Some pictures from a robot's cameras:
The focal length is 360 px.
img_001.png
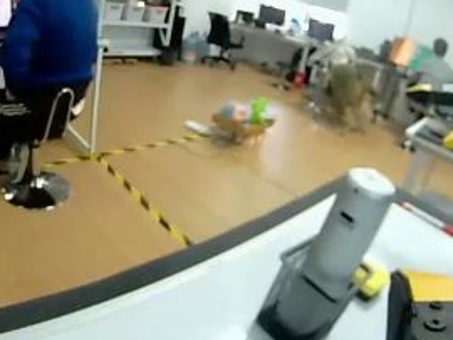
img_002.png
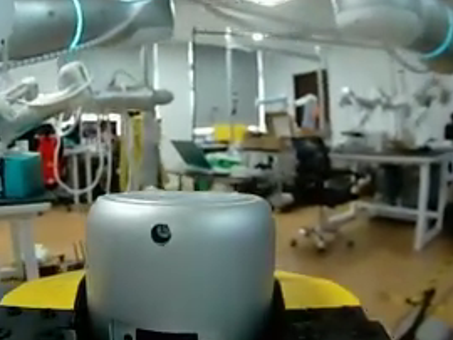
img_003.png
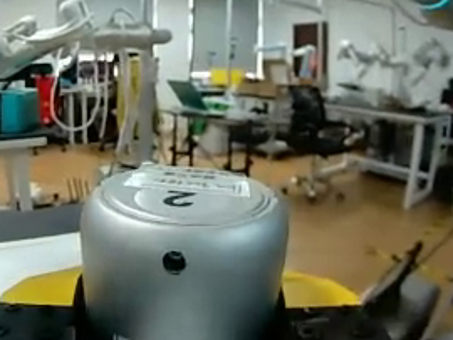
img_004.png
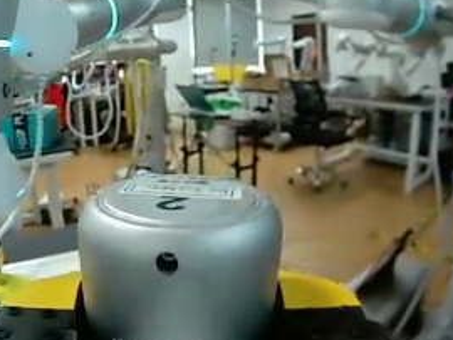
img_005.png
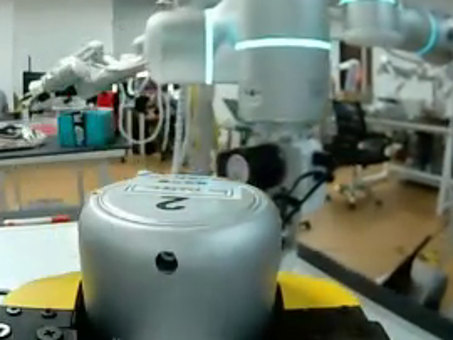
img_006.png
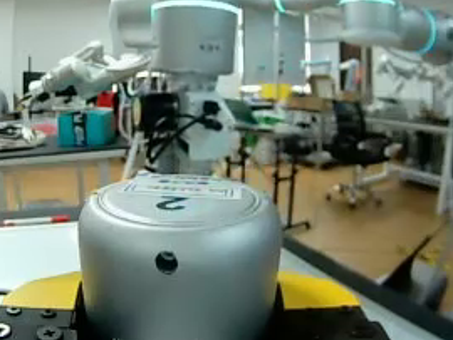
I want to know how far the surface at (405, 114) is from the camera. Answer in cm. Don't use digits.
Three hundred twenty-five centimetres.

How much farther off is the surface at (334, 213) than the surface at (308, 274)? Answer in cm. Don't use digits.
Two hundred thirty-two centimetres.

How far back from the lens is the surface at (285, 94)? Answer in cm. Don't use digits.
Five hundred eight centimetres.

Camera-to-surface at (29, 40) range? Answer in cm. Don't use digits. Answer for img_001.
One hundred thirteen centimetres.

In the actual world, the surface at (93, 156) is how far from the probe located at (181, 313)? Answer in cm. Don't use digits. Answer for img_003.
Three hundred ninety-six centimetres.

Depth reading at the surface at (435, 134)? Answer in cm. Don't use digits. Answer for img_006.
Three hundred fourteen centimetres.

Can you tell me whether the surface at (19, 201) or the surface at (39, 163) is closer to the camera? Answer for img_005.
The surface at (39, 163).

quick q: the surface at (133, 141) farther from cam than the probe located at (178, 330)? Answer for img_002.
Yes.

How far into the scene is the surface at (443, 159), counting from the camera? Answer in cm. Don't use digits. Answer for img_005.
Three hundred five centimetres.

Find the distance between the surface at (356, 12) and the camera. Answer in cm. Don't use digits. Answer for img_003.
Four hundred fifty-three centimetres.

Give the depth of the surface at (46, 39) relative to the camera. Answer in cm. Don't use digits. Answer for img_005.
Four hundred twenty-seven centimetres.

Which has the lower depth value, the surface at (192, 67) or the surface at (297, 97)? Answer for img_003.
The surface at (297, 97).

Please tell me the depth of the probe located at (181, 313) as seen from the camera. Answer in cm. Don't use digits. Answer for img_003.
Seven centimetres.

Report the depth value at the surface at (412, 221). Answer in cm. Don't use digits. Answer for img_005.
Two hundred fifty-seven centimetres.

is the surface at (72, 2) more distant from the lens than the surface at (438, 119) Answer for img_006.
Yes.

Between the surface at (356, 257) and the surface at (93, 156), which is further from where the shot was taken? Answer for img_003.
The surface at (93, 156).

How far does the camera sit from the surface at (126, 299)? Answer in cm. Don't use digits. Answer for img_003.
Seven centimetres.

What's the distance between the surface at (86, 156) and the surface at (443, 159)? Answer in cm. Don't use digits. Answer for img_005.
Three hundred eighteen centimetres.

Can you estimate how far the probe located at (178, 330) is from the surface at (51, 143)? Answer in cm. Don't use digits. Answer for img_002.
Four hundred fifty centimetres.

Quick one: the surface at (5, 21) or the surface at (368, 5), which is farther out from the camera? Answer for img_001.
The surface at (368, 5).

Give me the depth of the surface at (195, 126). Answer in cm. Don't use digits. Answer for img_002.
Four hundred sixty-nine centimetres.

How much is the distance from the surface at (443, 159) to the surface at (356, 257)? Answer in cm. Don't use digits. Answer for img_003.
Two hundred five centimetres.

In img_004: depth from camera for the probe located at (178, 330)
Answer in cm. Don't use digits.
Seven centimetres.

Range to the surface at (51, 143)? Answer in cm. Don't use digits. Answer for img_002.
Four hundred two centimetres.

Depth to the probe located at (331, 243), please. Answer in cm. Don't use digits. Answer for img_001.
Twenty-nine centimetres.

